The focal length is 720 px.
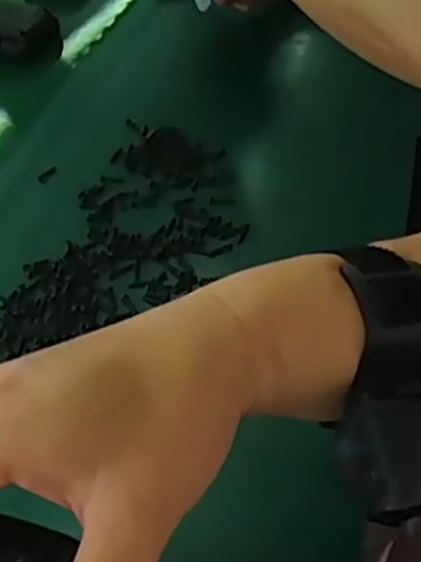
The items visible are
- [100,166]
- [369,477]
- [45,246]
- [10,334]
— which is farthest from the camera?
[100,166]

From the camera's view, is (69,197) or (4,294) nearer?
(4,294)

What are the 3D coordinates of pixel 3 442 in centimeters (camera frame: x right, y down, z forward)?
(-5.5, 4.3, 20.0)

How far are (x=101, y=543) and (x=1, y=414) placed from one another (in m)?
0.04

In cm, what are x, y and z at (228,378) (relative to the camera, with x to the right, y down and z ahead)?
(0.6, 3.0, 22.0)

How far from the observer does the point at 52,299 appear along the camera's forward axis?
0.44 meters

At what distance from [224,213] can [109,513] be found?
0.30 m

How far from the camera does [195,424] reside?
21.0cm

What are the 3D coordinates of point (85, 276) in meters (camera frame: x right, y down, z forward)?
(-0.077, -0.003, 0.451)

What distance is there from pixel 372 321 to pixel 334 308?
17mm

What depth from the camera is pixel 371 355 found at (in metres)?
0.25

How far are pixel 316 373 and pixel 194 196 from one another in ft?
0.92

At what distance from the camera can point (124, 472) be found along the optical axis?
0.661 ft

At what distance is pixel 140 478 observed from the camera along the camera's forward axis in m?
0.20

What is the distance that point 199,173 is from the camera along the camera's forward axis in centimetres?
53.2

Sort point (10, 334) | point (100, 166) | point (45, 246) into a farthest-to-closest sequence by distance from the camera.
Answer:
point (100, 166) > point (45, 246) > point (10, 334)

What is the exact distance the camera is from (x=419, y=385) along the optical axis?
25.0 centimetres

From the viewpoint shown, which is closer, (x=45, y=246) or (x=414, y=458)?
(x=414, y=458)

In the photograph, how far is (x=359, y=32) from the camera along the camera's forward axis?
411mm

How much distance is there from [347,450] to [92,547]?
85 millimetres

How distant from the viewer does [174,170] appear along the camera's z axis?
527mm

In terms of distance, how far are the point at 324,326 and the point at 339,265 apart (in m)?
0.03

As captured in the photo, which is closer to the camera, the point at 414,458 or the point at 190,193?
the point at 414,458
